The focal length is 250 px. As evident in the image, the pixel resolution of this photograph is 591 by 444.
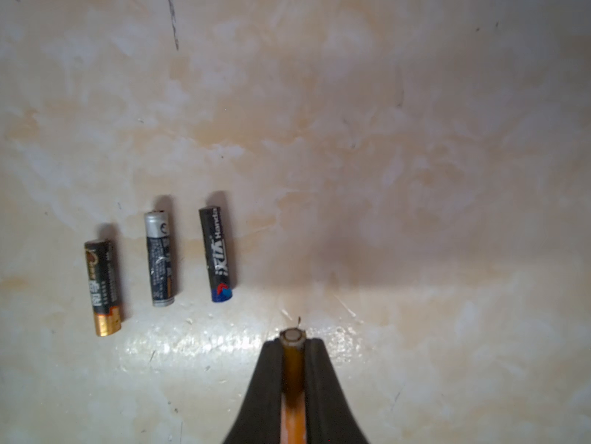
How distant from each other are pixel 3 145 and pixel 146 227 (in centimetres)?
7.8

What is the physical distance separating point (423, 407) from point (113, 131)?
211 mm

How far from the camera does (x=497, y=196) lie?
0.12m

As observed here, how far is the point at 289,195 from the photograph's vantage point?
123 mm

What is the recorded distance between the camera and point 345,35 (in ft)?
0.37

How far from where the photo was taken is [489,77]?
0.383ft

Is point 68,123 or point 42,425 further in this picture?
point 42,425

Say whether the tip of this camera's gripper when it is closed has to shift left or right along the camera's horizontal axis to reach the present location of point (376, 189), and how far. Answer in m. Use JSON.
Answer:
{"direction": "right", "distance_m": 0.041}

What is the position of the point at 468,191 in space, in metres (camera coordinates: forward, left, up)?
(0.124, -0.085, 0.014)

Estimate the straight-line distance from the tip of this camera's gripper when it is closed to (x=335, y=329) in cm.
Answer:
4.4

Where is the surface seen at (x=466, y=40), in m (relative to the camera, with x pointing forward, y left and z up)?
(0.114, -0.079, 0.078)

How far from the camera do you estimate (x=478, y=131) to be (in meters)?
0.12

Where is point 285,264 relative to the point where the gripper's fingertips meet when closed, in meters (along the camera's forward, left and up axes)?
(0.032, 0.004, 0.029)

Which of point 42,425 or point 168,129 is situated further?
point 42,425

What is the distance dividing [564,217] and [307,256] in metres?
0.13

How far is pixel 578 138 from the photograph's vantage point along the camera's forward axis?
0.12 m

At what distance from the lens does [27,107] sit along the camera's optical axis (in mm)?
113

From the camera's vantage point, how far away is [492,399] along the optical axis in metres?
0.14

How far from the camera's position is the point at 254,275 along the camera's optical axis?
12.8 centimetres

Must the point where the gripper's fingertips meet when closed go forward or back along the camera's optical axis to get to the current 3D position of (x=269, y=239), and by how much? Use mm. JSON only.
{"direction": "forward", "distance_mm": 30}

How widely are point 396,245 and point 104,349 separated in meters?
0.16

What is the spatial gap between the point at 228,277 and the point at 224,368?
0.167 feet

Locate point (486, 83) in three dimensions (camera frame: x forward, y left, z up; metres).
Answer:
(0.117, -0.090, 0.060)

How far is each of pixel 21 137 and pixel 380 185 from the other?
0.17 metres
